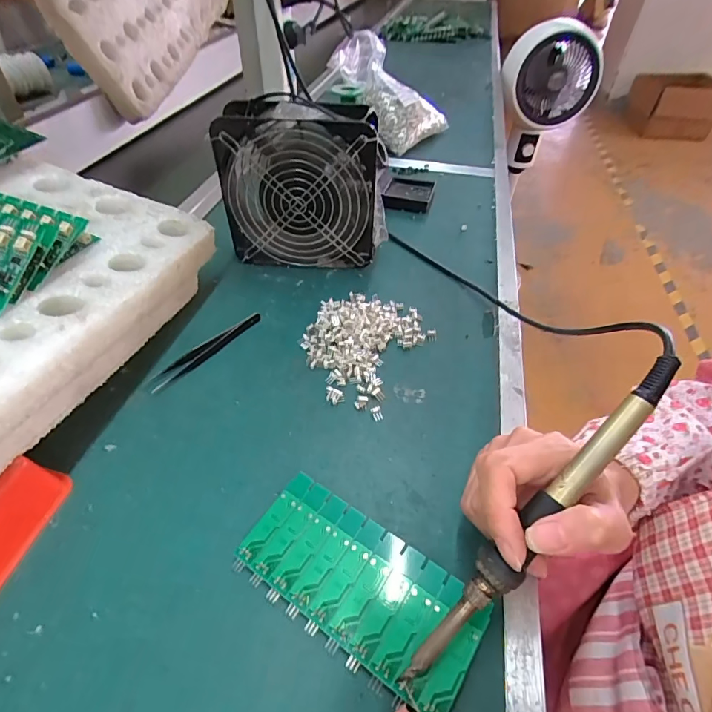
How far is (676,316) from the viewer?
1.677 meters

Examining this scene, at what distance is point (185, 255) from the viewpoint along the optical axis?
0.370 meters

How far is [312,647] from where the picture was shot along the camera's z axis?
232mm

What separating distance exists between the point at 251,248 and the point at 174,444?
230mm

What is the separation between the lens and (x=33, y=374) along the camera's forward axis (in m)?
0.249

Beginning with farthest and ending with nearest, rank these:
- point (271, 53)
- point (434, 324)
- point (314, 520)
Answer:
point (271, 53), point (434, 324), point (314, 520)

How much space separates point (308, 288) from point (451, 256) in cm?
16.9

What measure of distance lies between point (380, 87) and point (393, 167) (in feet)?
0.487

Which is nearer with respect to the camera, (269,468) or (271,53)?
(269,468)

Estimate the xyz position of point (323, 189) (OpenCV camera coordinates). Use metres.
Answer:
(-0.031, -0.159, 0.407)

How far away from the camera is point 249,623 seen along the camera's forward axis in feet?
0.785

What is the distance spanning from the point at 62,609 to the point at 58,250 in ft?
0.761

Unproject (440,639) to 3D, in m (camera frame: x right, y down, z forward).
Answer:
(0.042, 0.140, 0.211)

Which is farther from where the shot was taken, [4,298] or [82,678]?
[4,298]

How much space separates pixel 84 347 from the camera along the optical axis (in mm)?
278

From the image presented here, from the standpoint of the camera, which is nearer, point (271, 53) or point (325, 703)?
point (325, 703)

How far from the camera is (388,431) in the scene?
0.327 m

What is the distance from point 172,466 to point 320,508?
115 millimetres

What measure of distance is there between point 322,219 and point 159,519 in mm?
301

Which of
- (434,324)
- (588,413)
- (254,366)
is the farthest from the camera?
(588,413)

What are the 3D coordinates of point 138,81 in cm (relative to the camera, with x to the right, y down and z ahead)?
(-33.2, -42.0, 65.3)

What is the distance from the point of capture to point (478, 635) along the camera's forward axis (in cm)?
22.6

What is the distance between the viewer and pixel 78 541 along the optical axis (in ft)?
0.869
